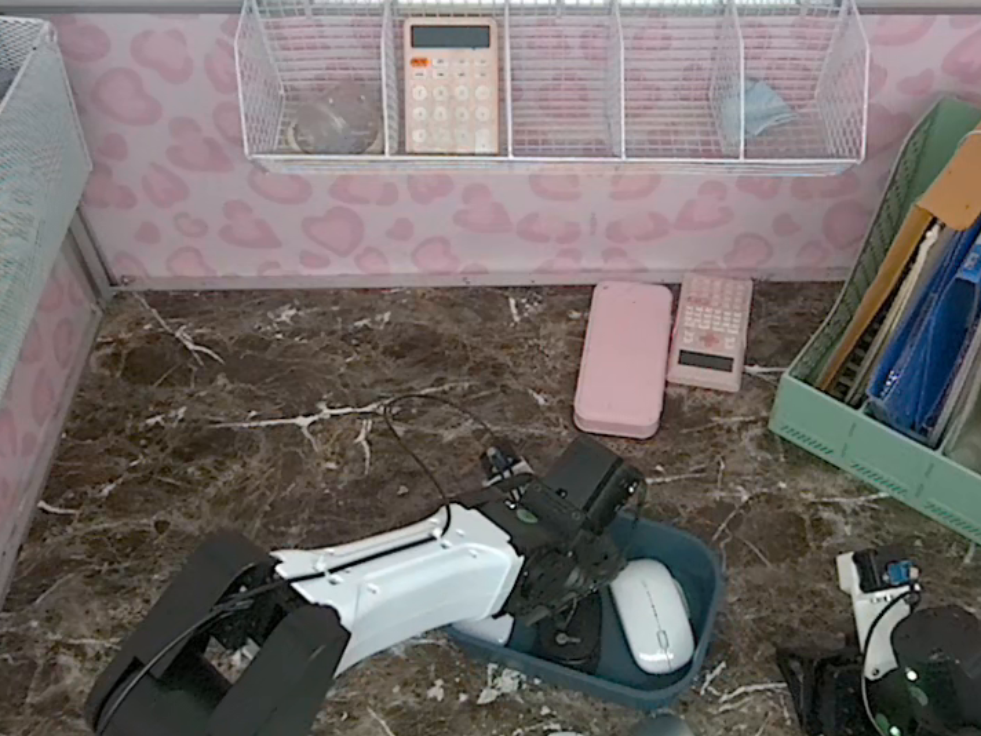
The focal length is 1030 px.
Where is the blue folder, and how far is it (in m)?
(922, 359), 0.999 m
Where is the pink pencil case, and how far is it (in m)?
(626, 352), 1.141 m
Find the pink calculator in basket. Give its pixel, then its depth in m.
(451, 68), 0.960 m
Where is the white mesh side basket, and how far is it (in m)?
(4, 84), 0.844 m
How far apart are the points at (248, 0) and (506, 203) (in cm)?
37.1
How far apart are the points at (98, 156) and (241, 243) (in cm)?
18.2
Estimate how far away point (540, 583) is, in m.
0.694
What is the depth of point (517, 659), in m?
0.900
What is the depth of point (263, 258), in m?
1.243
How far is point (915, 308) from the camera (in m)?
0.946
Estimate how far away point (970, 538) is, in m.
0.998
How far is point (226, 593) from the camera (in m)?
0.509
